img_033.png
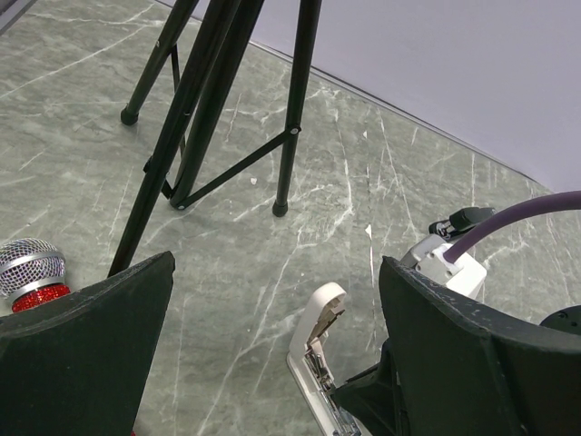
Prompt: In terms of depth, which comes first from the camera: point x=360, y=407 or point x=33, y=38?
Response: point x=360, y=407

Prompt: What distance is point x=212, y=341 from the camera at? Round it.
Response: about 13 inches

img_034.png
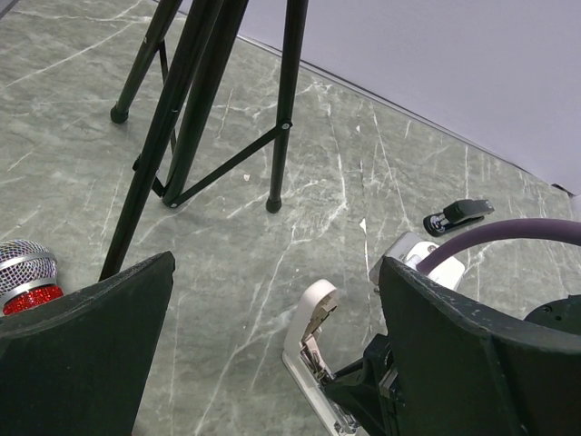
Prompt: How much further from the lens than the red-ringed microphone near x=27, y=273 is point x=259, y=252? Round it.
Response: about 6 inches

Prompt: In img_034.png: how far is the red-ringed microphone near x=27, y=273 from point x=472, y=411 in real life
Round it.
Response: about 12 inches

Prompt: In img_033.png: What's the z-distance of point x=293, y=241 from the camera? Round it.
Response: about 17 inches

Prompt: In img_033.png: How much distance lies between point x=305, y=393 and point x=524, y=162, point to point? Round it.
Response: about 29 inches

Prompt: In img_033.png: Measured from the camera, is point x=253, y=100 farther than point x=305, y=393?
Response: yes

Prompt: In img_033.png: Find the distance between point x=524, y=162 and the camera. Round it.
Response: about 31 inches

